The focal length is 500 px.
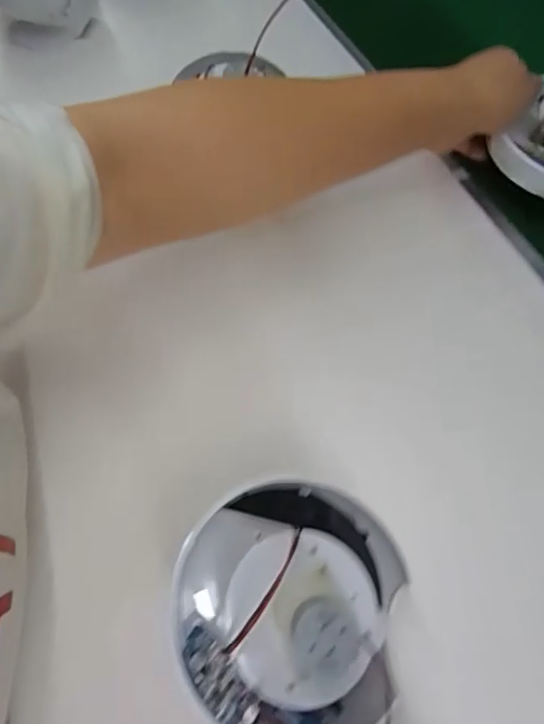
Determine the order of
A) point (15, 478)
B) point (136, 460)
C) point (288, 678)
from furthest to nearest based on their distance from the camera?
point (136, 460)
point (15, 478)
point (288, 678)

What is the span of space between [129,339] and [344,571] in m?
0.21

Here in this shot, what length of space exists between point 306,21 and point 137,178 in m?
0.38

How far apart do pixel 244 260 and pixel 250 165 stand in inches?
4.74

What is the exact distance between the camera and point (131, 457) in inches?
14.09

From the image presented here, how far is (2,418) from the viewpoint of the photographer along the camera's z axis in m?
0.26

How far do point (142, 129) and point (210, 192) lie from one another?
5.0 cm

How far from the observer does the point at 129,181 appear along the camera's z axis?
0.25 metres

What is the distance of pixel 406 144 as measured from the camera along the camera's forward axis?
1.039ft

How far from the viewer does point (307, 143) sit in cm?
28.8

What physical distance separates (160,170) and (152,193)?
1.4 centimetres

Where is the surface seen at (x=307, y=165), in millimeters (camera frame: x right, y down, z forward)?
(21, -122, 298)

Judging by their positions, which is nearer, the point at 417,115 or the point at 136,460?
the point at 417,115

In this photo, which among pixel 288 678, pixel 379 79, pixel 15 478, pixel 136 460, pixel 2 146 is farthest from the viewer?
pixel 136 460

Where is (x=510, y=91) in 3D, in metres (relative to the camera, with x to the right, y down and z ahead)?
(0.153, -0.176, 0.321)

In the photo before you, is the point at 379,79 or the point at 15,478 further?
the point at 379,79

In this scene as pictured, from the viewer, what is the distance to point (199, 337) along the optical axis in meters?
0.39

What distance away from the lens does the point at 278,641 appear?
0.23 m

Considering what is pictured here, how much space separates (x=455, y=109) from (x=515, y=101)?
0.05m

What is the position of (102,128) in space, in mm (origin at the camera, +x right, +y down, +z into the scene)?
(-85, -117, 231)

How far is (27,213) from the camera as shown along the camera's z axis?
0.19 m

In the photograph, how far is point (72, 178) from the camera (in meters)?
0.20

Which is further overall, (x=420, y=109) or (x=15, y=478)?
(x=420, y=109)
